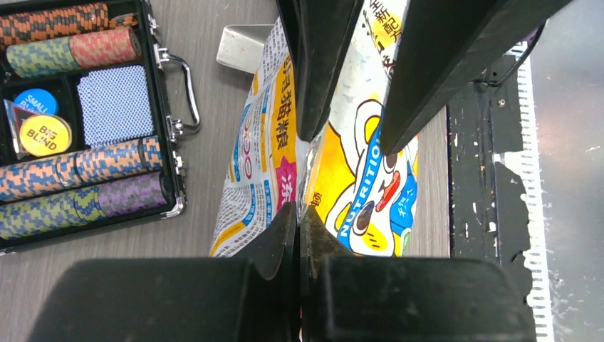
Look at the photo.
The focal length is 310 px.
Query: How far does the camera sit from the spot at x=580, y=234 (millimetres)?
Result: 413
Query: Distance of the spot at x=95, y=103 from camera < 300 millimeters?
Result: No.
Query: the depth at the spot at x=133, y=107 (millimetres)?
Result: 370
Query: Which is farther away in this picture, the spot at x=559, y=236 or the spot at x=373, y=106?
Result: spot at x=559, y=236
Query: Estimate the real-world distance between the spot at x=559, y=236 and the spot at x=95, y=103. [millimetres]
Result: 622
